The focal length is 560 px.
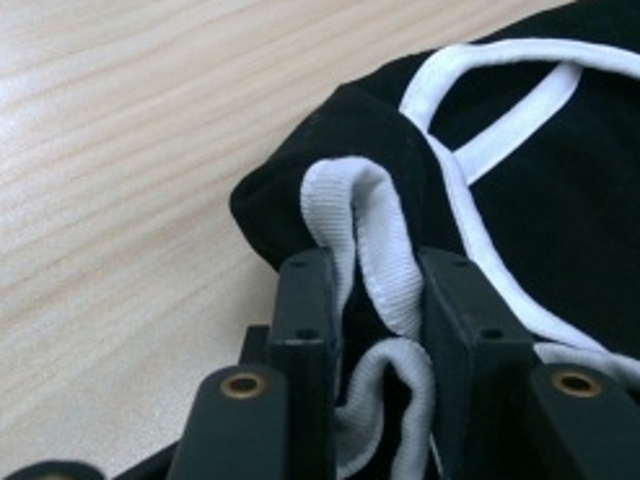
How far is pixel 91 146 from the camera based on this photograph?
160mm

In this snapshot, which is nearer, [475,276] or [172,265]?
[475,276]

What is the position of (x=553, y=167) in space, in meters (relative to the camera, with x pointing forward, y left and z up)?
(0.169, -0.070, 0.022)

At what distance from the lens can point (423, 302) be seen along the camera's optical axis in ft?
0.33

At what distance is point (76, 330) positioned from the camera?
129 millimetres

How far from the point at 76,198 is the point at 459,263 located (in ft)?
0.34

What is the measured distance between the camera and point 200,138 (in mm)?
166

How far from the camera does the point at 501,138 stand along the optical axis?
173mm

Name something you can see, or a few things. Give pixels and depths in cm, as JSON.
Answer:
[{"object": "bunched white-edged strap", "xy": [364, 221], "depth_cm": 11.3}]

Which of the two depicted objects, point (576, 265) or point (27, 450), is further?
point (576, 265)

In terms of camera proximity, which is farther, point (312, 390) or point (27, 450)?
point (27, 450)

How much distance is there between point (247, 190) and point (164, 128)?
5.5 cm

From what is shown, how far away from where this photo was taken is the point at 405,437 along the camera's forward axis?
0.09 m

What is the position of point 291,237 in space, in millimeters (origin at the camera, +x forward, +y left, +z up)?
(116, 6, 0)

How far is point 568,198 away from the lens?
16.2cm

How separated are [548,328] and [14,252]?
0.419 ft

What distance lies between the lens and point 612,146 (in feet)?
0.57

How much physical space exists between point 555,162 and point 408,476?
116 mm
